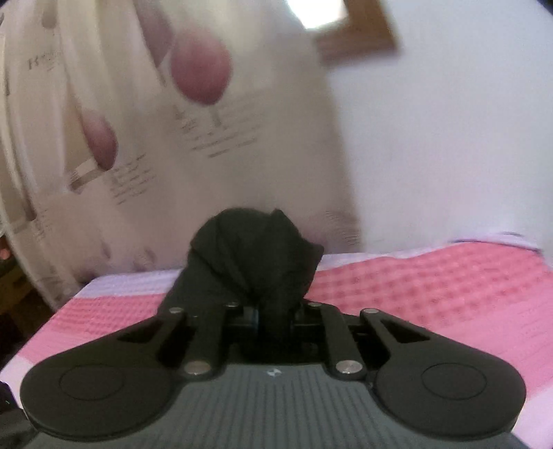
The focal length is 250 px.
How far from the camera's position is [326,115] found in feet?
1.122

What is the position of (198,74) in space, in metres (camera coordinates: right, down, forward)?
(-0.107, -0.227, 0.310)

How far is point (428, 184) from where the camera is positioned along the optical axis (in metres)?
0.357

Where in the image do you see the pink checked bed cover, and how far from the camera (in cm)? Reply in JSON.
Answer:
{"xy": [432, 287], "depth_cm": 30.1}

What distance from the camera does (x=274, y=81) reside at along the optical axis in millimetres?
323

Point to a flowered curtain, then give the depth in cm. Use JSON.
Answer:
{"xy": [114, 138], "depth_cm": 40.0}

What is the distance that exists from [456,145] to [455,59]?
143 mm

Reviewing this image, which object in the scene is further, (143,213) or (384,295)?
(143,213)

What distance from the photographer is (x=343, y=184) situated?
1.281ft

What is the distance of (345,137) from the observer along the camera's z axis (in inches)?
14.05

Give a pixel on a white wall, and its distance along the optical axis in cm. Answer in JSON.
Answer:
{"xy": [449, 138], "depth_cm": 31.4}

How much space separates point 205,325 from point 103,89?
0.512 meters

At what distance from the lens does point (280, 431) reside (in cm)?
3.8

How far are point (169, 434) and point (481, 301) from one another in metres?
0.360

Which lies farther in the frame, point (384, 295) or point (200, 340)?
point (384, 295)

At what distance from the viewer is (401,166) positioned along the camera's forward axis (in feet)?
1.180

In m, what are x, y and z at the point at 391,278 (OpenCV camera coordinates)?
(0.176, 0.069, 0.346)

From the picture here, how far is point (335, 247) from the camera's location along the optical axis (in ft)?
1.469

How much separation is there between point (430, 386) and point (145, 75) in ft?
1.701

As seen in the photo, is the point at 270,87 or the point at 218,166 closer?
the point at 270,87
